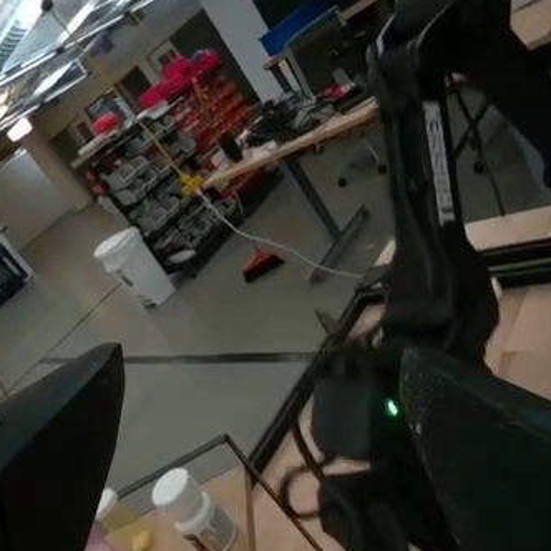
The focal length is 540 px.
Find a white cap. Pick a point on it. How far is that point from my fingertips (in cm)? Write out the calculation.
Where the fingertips would meet: pixel (273, 372), depth ≈ 11.0 cm
White cap: pixel (178, 492), depth ≈ 38.7 cm
Ahead = object depth - fingertip depth = 38.7 - 11.0 = 27.7 cm
Right of the fingertips ≈ -4.3 cm
Down from the fingertips ≈ 13.5 cm
Distance = sqrt(ahead^2 + right^2 + down^2) = sqrt(27.7^2 + (-4.3)^2 + 13.5^2) = 31.1 cm
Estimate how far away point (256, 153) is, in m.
2.703
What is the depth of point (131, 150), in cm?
406.7
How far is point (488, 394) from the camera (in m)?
0.081
